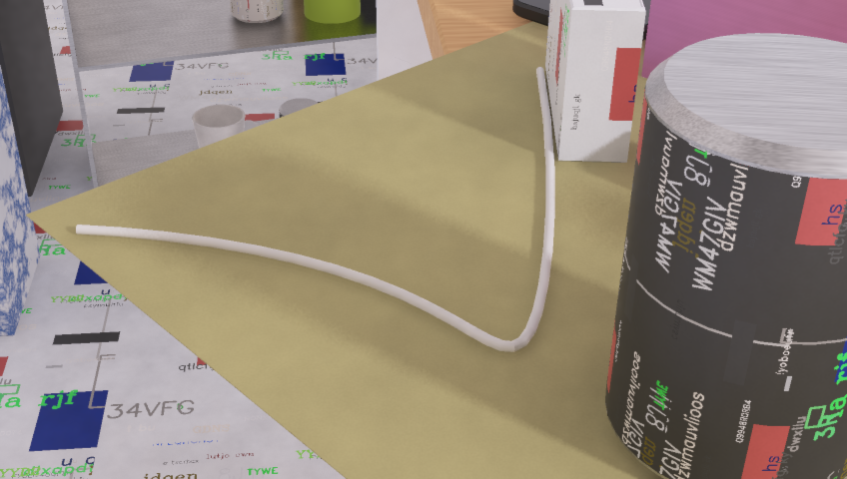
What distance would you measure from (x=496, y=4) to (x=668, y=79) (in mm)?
352

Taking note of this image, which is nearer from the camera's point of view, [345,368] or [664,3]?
[345,368]

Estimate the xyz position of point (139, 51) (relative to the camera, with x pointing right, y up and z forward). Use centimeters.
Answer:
(-39.1, 25.9, 155.3)

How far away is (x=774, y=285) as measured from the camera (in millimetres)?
265

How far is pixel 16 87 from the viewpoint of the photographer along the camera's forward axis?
1684 mm

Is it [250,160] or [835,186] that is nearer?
[835,186]

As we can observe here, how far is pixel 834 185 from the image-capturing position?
248 millimetres

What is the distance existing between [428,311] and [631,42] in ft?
0.466

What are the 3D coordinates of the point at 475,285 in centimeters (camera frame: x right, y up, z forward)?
(1.8, -1.6, 39.4)

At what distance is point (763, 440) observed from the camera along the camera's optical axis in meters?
0.290

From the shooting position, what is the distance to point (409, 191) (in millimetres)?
447

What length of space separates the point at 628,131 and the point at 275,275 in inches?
6.30

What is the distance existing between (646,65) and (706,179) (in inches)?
11.28

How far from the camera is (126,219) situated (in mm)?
428

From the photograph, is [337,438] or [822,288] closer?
[822,288]

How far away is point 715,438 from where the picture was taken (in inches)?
11.57

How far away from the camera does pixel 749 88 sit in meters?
0.274

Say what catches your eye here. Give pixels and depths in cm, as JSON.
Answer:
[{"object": "box", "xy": [593, 76], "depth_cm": 44.7}]
